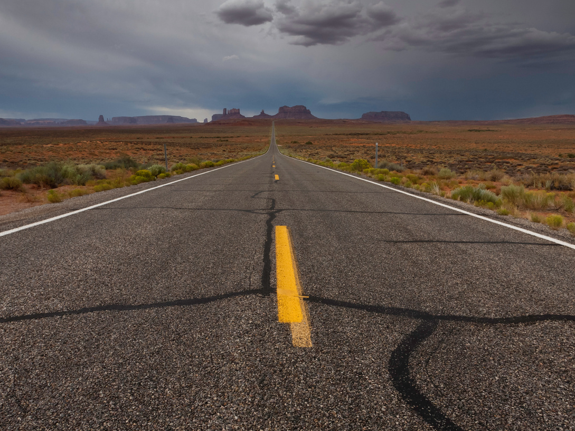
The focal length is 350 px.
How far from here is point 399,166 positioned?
66.9ft

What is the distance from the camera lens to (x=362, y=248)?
413 centimetres

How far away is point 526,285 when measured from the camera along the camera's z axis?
3151 millimetres

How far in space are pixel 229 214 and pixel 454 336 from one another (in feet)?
14.1

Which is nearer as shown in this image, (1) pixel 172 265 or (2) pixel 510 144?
(1) pixel 172 265

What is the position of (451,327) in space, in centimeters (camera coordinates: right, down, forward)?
(110, 76, 240)

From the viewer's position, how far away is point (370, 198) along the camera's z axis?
317 inches

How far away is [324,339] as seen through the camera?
86.8 inches

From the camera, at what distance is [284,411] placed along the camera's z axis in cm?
163

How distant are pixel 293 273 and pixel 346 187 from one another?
703 centimetres

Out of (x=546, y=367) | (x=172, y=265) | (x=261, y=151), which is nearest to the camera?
(x=546, y=367)

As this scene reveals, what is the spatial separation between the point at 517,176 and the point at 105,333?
2024 cm

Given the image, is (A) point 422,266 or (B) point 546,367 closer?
(B) point 546,367

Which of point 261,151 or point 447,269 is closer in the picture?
point 447,269

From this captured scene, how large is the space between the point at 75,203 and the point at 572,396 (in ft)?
27.0

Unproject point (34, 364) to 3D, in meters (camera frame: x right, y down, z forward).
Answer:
(-1.40, 0.83, 1.91)

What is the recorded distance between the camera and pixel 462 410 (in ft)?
5.45

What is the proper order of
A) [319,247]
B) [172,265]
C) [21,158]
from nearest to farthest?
[172,265] → [319,247] → [21,158]

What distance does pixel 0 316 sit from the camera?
2439 millimetres

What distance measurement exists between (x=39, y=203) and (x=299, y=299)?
9856mm

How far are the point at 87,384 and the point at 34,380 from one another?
0.29 metres

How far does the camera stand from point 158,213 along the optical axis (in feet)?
19.7

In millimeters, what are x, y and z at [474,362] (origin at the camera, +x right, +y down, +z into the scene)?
(1056, 836, 2025)
